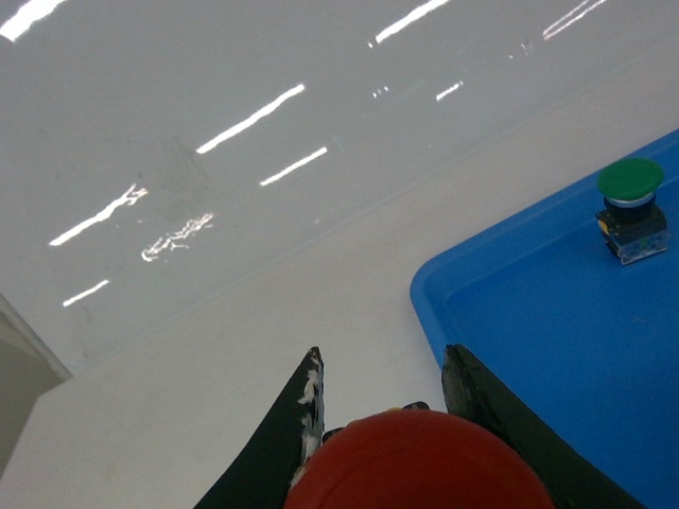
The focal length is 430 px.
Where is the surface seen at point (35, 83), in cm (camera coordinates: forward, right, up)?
(50.3, -37.3, 21.9)

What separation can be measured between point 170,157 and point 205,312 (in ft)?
0.677

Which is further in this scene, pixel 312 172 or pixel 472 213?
pixel 312 172

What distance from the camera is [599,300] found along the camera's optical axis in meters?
0.316

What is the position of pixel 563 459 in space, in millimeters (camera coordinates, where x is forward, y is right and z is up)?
(65, 33, -30)

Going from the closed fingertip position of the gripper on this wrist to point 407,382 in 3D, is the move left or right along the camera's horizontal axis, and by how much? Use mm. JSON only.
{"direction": "right", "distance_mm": 40}

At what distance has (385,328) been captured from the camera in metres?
0.402

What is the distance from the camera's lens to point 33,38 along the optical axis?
487 mm

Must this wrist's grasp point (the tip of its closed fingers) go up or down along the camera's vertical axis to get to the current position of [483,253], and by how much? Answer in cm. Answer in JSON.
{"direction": "up", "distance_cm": 3.4}

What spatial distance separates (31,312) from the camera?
60.8 cm

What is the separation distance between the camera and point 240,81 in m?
0.503

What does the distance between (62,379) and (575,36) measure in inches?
32.91

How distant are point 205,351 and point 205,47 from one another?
1.180 feet

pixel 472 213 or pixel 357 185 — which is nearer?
pixel 472 213

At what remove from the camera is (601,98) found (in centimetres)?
47.3

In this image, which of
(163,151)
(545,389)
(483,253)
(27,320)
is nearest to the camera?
(545,389)

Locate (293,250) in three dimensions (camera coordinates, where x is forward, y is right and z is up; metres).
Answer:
(0.570, -0.074, 0.021)

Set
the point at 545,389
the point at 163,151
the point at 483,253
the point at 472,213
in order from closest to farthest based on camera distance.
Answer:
the point at 545,389, the point at 483,253, the point at 472,213, the point at 163,151

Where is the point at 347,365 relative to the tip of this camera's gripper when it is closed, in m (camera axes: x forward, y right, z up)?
(0.295, -0.010, -0.069)

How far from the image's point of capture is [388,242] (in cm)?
48.6

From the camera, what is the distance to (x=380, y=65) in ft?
1.631

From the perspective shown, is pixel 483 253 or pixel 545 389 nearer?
pixel 545 389

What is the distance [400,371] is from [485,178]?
247 millimetres

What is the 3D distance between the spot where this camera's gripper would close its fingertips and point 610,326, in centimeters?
26.7

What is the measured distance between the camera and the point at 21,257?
0.581 metres

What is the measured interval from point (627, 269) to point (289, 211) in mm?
383
